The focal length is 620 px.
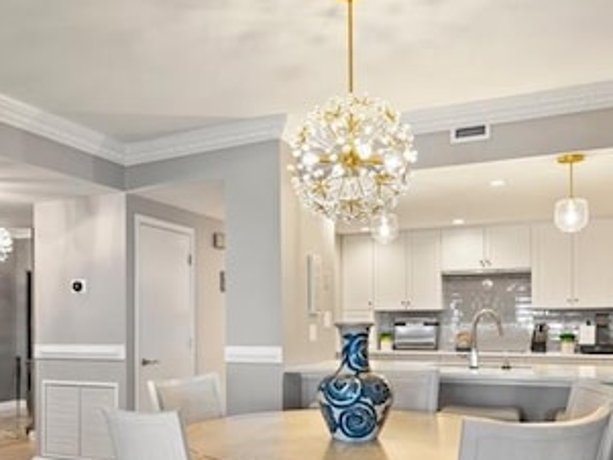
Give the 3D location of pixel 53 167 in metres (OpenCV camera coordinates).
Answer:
(-1.76, -0.42, 4.28)

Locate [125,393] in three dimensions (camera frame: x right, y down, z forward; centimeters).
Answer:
(-142, 129, 466)

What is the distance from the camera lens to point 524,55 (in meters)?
3.40

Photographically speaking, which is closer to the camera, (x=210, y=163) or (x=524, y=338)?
(x=210, y=163)

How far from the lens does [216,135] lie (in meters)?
4.50

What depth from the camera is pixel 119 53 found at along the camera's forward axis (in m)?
3.24

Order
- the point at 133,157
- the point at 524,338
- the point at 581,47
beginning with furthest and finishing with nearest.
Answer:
the point at 524,338
the point at 133,157
the point at 581,47

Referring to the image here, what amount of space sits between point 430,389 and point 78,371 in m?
2.99

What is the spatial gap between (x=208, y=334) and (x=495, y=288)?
127 inches

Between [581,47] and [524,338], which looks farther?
[524,338]

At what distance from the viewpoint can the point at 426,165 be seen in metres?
4.32

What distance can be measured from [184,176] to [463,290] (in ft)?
12.4

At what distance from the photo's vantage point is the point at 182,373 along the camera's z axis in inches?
217

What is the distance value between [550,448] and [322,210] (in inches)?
61.4

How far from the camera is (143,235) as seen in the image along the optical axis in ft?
16.8

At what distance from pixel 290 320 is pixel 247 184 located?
100cm

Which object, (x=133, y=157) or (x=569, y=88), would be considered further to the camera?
(x=133, y=157)

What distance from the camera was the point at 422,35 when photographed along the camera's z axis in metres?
3.13

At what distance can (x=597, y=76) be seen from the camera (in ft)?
12.2

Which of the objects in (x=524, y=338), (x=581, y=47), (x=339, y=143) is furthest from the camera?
(x=524, y=338)

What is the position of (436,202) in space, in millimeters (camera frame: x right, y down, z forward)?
(1116, -212, 5513)

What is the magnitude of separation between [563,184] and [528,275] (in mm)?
2178

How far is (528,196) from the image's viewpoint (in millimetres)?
5388
